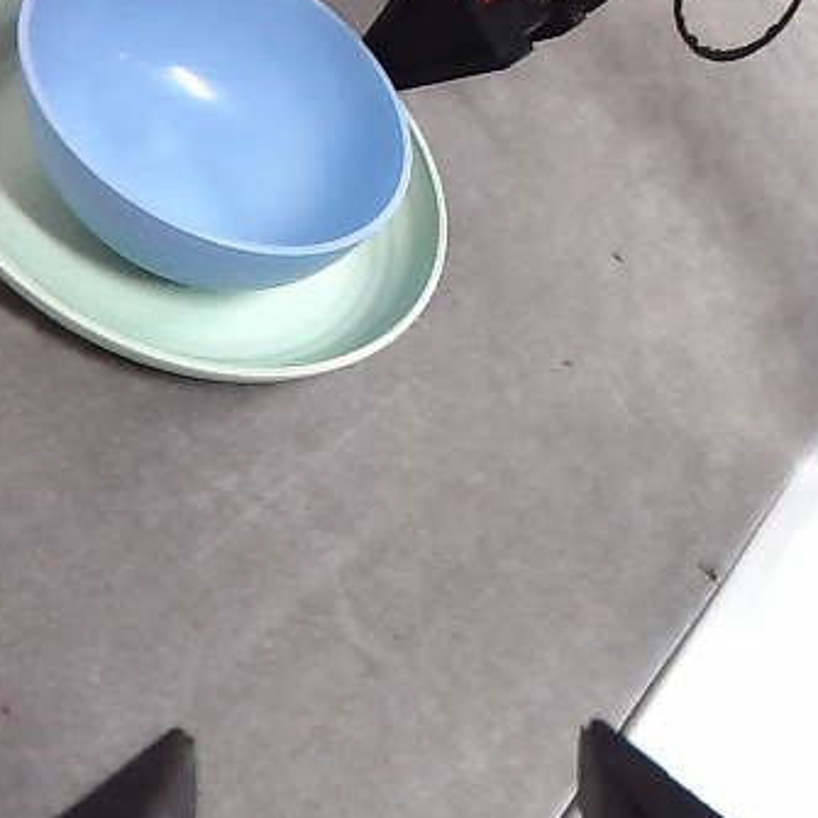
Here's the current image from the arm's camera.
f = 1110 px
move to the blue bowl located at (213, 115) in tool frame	Left: 0.072 m, up: 0.057 m and forward: 0.362 m
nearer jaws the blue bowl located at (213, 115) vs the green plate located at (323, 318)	The green plate
